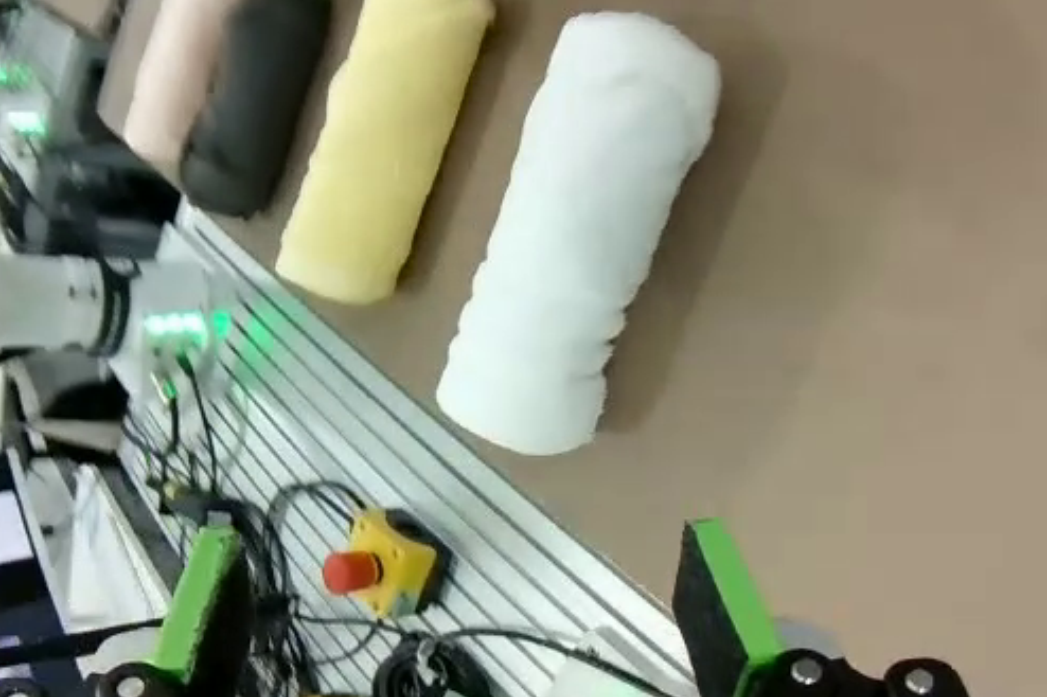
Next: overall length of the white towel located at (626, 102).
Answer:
Approximately 205 mm
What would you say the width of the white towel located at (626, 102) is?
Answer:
Approximately 73 mm
